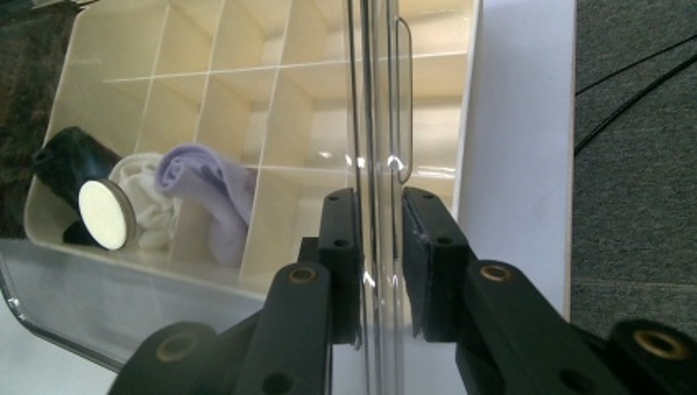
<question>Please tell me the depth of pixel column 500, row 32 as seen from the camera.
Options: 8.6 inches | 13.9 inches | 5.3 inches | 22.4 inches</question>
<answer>8.6 inches</answer>
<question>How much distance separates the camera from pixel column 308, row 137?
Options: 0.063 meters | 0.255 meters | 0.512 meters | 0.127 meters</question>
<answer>0.255 meters</answer>
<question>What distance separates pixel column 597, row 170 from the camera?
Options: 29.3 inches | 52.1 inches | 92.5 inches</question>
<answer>29.3 inches</answer>
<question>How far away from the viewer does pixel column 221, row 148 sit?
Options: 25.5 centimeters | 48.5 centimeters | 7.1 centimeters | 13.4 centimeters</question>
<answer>25.5 centimeters</answer>
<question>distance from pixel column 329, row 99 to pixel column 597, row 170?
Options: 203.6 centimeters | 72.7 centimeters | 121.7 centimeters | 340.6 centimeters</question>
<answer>72.7 centimeters</answer>
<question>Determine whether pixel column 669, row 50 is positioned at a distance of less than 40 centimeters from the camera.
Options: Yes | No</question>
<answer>No</answer>
